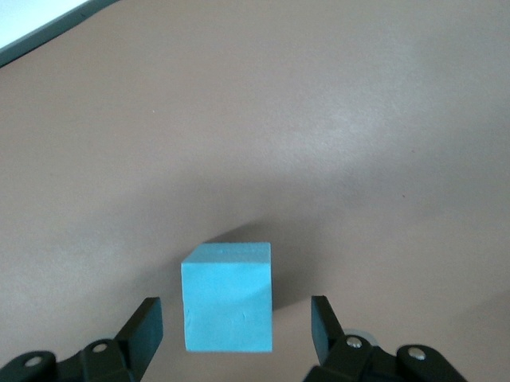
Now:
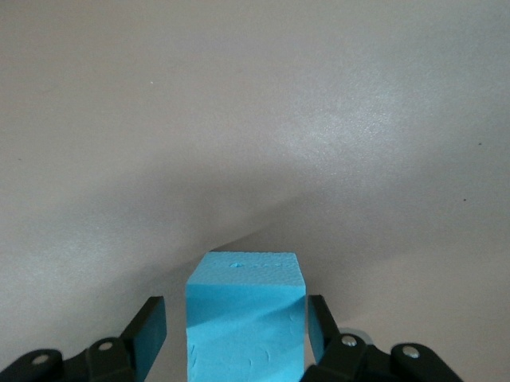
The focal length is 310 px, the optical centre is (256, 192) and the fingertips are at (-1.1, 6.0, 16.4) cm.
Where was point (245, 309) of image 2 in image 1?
[228, 286]
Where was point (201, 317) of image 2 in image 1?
[194, 293]
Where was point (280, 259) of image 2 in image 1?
[256, 247]
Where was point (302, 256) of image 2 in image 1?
[277, 246]
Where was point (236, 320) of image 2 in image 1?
[221, 296]
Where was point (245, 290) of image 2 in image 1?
[227, 270]
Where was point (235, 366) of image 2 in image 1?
[222, 334]
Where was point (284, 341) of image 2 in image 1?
[259, 315]
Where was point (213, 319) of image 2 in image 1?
[204, 295]
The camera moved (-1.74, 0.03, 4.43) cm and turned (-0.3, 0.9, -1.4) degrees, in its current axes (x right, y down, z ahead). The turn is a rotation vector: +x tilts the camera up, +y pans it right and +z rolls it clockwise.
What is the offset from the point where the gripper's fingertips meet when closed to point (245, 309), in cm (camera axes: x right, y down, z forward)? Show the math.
Match in image 1: (228, 286)
Lens distortion: small
Corrected for the turn = (228, 286) rotated by (0.3, -0.9, 1.4) degrees = (221, 284)
Shift in y = 284 − 309 = -25 px
Pixels from centre = 284 − 192 = 92 px
Depth = (focal length × move down − pixels from centre × move ahead) ÷ shift = (310 × 0.03 − 92 × 4.43) ÷ (-25) = (9.3 − 407.56) ÷ (-25) = -398.26 ÷ (-25) = 15.9 cm
Right of the camera = (x − centre x) × depth ÷ focal length = (245 − 256) × 15.9 ÷ 310 = -0.6 cm
Down from the camera = (y − centre y) × depth ÷ focal length = (309 − 192) × 15.9 ÷ 310 = 6.0 cm
From the fingertips = (right, down, depth) − fingertips = (-0.6, 6.0, 15.9) − (-1.1, 6.0, 16.4) = (0.5, 0.0, -0.5) cm
Between the fingers? yes
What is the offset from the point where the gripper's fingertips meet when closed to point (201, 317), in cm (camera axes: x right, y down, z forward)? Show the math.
Match in image 1: (194, 293)
Lens distortion: small
Corrected for the turn = (194, 293) rotated by (0.3, -0.9, 1.4) degrees = (187, 290)
Shift in y = 290 − 317 = -27 px
Pixels from centre = 290 − 192 = 98 px
Depth = (focal length × move down − pixels from centre × move ahead) ÷ shift = (310 × 0.03 − 98 × 4.43) ÷ (-27) = (9.3 − 434.14) ÷ (-27) = -424.84 ÷ (-27) = 15.7 cm
Right of the camera = (x − centre x) × depth ÷ focal length = (201 − 256) × 15.7 ÷ 310 = -2.8 cm
Down from the camera = (y − centre y) × depth ÷ focal length = (317 − 192) × 15.7 ÷ 310 = 6.3 cm
From the fingertips = (right, down, depth) − fingertips = (-2.8, 6.3, 15.7) − (-1.1, 6.0, 16.4) = (-1.7, 0.3, -0.7) cm
Between the fingers? yes
